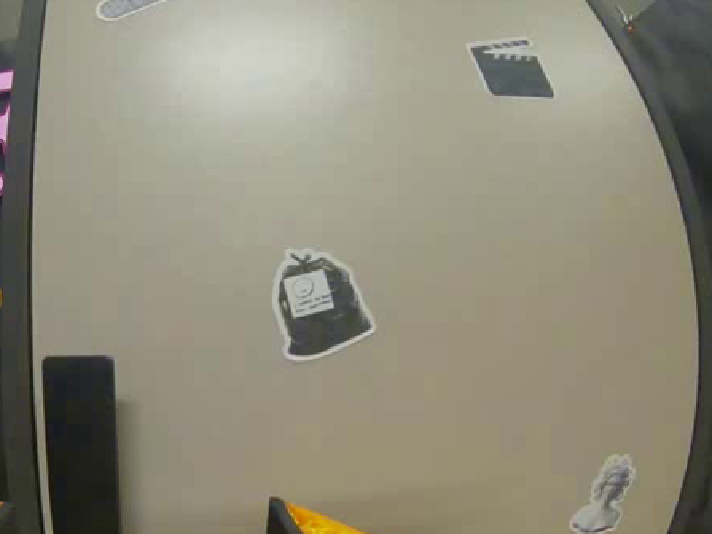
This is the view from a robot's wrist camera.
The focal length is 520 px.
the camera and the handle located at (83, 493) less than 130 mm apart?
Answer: No
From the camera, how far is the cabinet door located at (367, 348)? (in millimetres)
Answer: 227 mm
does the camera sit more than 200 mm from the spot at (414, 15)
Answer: Yes
